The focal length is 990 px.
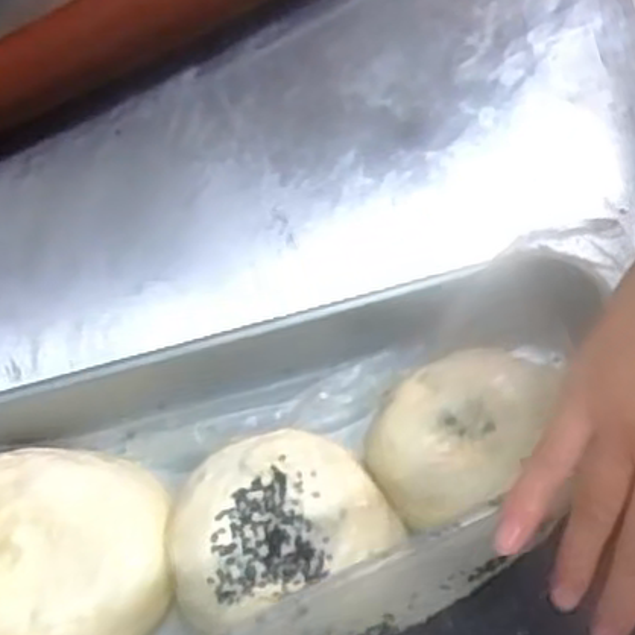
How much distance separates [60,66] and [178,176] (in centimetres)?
8.1

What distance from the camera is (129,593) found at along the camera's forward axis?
0.43m

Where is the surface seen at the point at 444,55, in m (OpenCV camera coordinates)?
(0.069, -0.142, 0.534)

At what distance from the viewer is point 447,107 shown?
523 millimetres

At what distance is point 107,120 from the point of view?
0.56 meters

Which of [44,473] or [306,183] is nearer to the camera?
[44,473]

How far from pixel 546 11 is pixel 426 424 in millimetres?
253

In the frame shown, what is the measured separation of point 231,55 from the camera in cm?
55.8

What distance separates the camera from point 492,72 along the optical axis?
52.8 cm

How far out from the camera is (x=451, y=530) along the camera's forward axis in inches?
13.92

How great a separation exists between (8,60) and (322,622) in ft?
1.11

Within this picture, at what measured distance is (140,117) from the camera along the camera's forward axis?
555mm

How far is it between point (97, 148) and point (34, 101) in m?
0.04

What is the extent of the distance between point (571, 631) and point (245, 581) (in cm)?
14.0

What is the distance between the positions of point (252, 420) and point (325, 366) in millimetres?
42

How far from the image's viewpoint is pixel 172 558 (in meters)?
0.44

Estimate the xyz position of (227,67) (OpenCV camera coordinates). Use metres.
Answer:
(-0.047, -0.136, 0.556)

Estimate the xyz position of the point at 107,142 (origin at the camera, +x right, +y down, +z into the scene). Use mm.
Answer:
(-109, -94, 558)

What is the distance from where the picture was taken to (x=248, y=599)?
0.42m
